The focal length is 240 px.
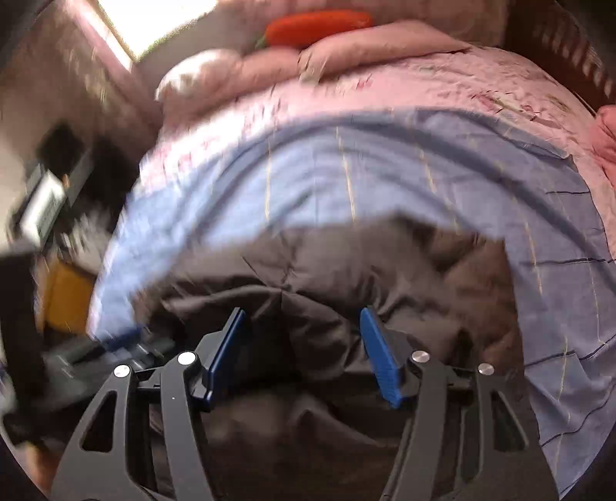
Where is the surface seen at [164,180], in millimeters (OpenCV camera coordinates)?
(-457, -231, 649)

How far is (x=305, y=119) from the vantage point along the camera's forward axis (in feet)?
1.782

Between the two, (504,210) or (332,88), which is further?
(332,88)

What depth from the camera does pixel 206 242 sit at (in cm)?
44.7

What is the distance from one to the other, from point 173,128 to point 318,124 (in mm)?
752

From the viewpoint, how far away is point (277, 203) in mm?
434

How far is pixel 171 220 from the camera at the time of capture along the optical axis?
1.726 feet

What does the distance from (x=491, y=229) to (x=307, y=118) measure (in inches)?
19.45

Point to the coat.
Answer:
[347,278]

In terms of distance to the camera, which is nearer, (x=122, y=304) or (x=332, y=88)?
(x=122, y=304)

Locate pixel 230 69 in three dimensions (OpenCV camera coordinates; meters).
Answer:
(-0.311, -0.756, 0.732)

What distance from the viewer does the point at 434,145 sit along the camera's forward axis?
15.15 inches

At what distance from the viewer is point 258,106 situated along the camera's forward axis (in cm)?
68.5

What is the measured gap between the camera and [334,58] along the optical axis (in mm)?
613

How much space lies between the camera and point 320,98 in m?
0.596

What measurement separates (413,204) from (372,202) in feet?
0.230

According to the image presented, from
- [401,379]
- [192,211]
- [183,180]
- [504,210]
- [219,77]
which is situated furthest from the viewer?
[219,77]

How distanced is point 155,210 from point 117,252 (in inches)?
8.08
